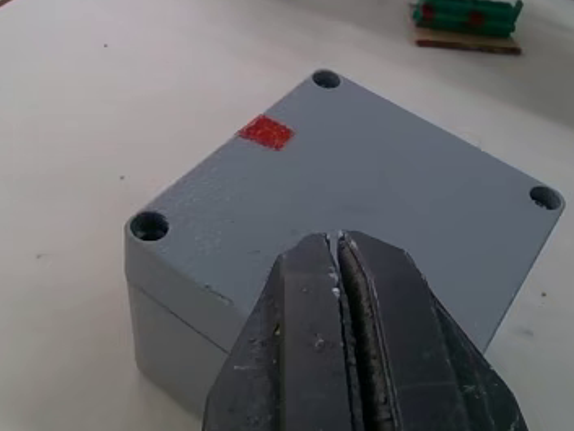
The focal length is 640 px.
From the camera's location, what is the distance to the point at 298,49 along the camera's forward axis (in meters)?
0.272

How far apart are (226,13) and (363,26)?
6.2 cm

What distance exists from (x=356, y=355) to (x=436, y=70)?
22.8cm

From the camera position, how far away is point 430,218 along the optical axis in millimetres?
144

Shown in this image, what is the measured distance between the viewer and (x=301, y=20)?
0.286 meters

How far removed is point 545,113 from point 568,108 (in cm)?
1.3

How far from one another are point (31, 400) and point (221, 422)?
116mm

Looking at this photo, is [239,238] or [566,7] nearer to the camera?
[239,238]

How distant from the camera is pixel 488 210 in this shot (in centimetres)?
14.8

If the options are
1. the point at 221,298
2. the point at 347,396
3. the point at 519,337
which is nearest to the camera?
the point at 347,396

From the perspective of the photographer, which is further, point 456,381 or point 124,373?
point 124,373

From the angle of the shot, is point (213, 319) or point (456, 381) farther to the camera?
point (213, 319)

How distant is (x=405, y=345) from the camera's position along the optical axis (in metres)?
0.068

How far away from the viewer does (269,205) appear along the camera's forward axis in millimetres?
139

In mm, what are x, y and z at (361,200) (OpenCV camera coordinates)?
(17, -3, 144)

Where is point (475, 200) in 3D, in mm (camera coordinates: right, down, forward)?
(44, -3, 149)

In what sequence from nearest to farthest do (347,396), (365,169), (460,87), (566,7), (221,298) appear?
(347,396), (221,298), (365,169), (460,87), (566,7)

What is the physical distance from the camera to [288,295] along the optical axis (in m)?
0.074

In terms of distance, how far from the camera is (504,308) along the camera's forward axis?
0.128 m

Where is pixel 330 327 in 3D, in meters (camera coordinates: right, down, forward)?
(0.005, 0.012, 0.070)

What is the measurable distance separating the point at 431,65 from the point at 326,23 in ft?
0.167

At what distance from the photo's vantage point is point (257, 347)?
0.071 m

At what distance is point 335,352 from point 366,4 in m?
0.264
